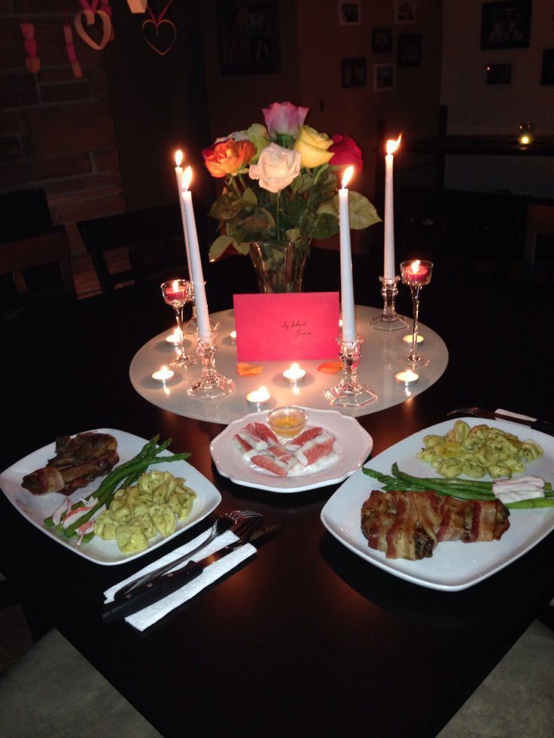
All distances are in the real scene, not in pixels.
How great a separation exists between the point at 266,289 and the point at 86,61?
2243mm

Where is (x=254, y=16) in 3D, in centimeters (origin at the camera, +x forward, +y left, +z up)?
(443, 16, 244)

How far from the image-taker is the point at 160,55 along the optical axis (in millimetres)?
4320

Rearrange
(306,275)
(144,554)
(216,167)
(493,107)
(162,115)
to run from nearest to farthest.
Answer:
(144,554), (216,167), (306,275), (162,115), (493,107)

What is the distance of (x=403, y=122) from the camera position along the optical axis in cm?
538

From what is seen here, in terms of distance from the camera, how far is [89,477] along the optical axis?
97cm

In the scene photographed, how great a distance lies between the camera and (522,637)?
106 cm

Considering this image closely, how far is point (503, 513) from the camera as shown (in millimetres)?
803

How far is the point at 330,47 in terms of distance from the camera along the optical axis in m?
4.51

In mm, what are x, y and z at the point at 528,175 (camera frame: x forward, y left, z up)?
(5070, -1988, 1532)

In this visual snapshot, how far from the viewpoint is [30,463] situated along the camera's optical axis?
1.03m

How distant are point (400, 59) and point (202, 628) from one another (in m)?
5.30

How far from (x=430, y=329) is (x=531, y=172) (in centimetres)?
418

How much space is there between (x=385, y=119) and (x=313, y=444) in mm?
4760

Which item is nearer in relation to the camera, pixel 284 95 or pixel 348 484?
pixel 348 484

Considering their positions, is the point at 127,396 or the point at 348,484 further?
the point at 127,396

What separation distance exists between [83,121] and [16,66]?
365 millimetres

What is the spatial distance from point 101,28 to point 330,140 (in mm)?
2782

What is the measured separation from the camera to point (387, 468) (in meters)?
0.95

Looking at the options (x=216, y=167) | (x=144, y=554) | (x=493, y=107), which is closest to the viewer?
(x=144, y=554)

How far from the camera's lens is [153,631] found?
28.5 inches

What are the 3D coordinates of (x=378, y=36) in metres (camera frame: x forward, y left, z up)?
(4.85, -0.77, 2.52)

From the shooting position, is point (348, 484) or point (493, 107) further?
point (493, 107)
